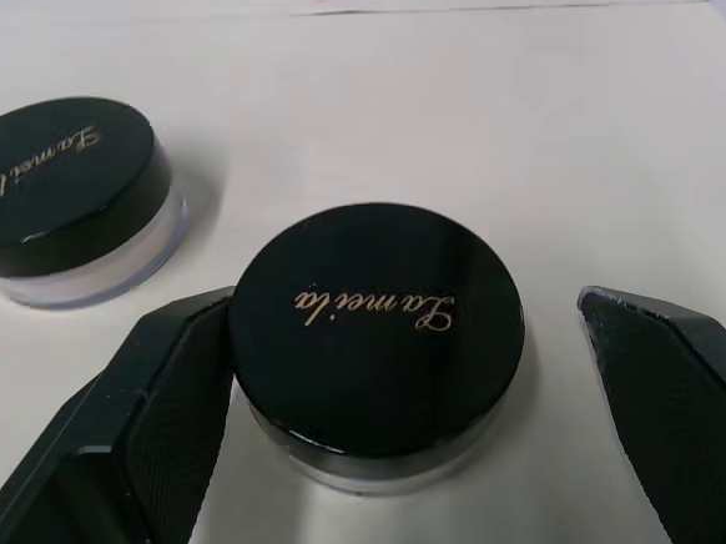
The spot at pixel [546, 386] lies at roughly 10.1 centimetres from the camera.
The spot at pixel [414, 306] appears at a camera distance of 8.6 centimetres.
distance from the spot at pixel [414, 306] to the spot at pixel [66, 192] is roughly 8.2 centimetres
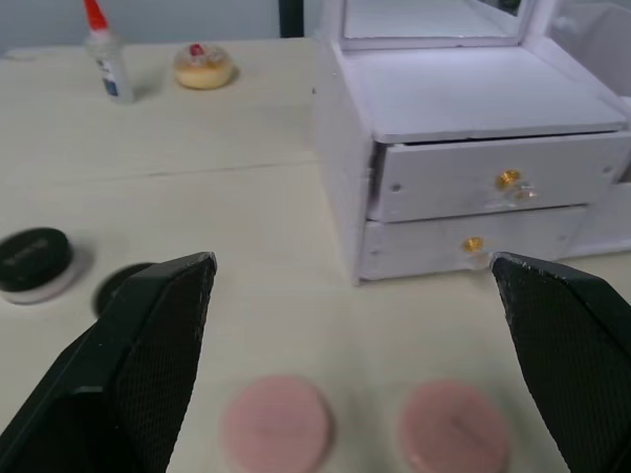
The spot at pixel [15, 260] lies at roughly 27.2 centimetres from the camera.
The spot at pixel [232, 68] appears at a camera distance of 55.9 centimetres.
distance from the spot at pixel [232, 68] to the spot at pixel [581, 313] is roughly 56.9 centimetres
